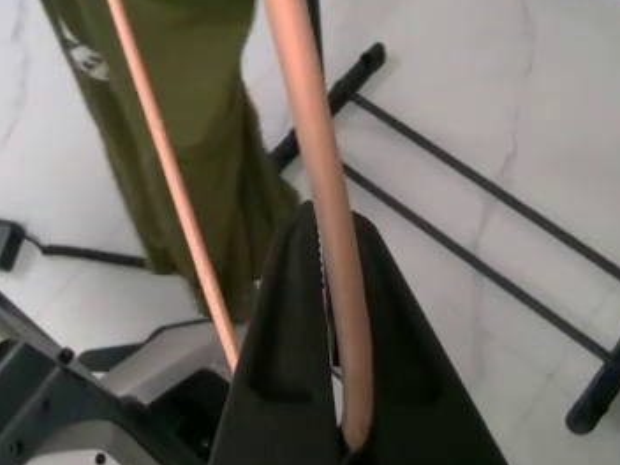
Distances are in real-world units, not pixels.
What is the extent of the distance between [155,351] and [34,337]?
44.5 cm

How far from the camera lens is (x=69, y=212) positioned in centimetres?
116.2

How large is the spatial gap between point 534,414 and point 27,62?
1.29 m

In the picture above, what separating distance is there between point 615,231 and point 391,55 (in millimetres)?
573

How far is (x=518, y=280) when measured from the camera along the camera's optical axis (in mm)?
1076

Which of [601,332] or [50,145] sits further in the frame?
[50,145]

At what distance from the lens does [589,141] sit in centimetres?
116.5

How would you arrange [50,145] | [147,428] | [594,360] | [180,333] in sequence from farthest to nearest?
[50,145], [594,360], [180,333], [147,428]

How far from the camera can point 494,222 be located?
1117mm

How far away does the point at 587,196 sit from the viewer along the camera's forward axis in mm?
1127

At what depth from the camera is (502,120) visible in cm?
119.2

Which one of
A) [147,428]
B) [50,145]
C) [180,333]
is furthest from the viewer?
[50,145]

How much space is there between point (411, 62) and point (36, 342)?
3.457 feet

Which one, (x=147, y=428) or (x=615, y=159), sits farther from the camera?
(x=615, y=159)

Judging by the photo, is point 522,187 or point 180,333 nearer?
point 180,333

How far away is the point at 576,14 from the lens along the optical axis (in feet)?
4.14

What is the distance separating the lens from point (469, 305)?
106.8cm

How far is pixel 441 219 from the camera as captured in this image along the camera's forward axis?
1126mm

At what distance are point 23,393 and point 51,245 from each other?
2.763 feet

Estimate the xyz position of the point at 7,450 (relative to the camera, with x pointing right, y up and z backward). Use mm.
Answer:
(-204, -147, -368)

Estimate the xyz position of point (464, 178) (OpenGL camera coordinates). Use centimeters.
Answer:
(30.1, 10.5, -115.0)

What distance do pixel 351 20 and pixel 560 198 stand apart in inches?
23.27

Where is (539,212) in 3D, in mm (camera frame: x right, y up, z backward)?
(436, 38, -1119)
